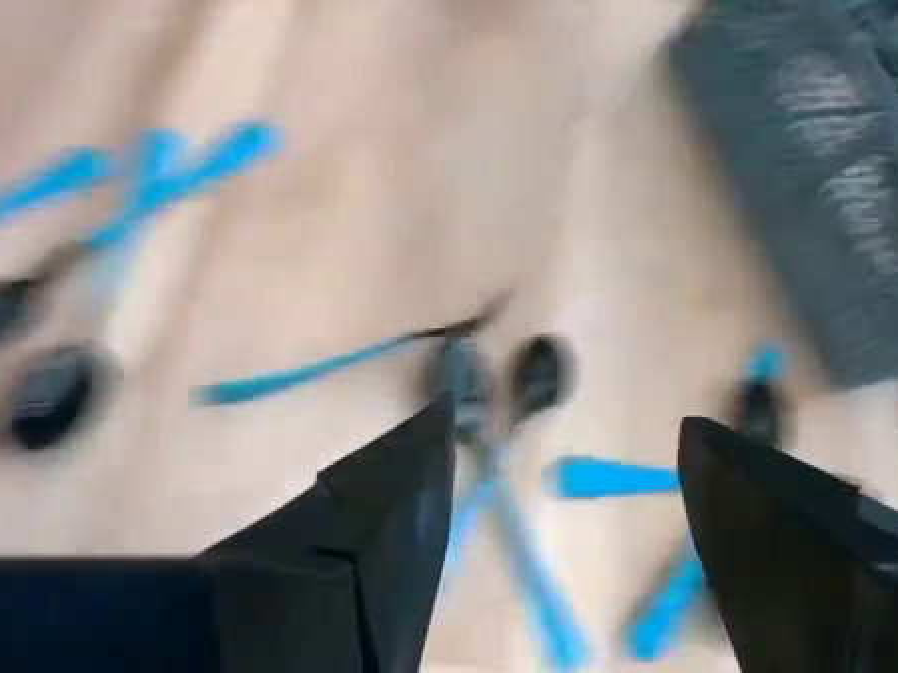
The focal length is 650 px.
Which is nearer the left edge of the frame, the light-blue handle located at 586,475 or the blue handle located at 79,171?
Answer:
The blue handle
Turned a quarter turn clockwise, would the blue handle located at 79,171 sit above the light-blue handle located at 586,475 in the picture?
Answer:
Yes
In a Cartesian frame with y pointing up over the image, would subtracting the y of the blue handle located at 79,171 from the y of the light-blue handle located at 586,475 give a positive or negative number?
Answer:
Negative
